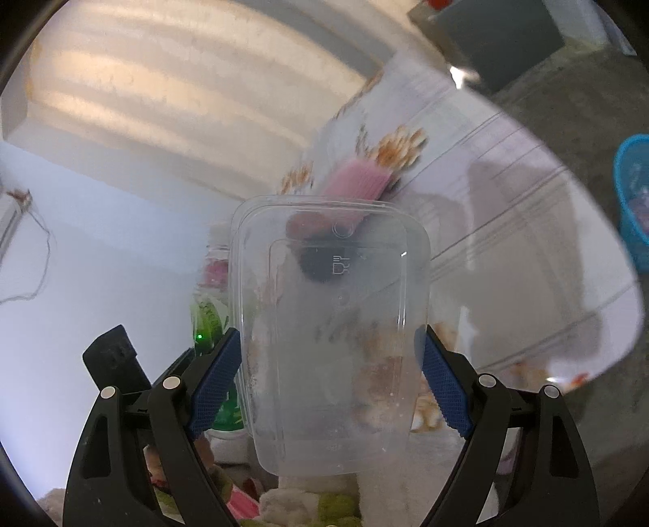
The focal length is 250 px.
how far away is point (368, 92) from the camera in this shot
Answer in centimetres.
38.3
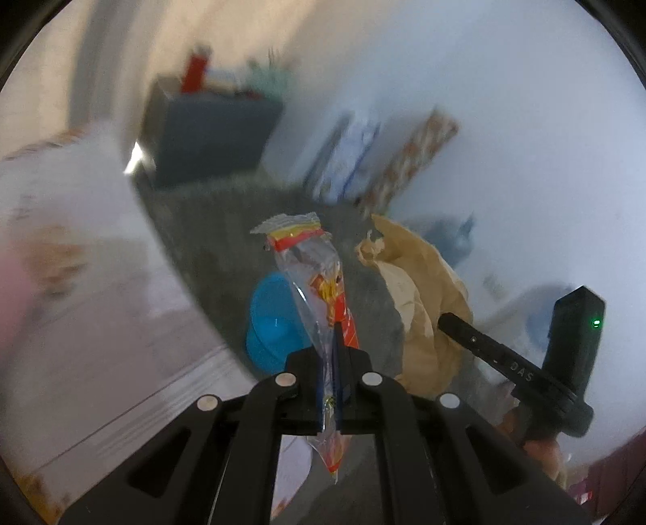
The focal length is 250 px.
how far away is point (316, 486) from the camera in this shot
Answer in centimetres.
43.2
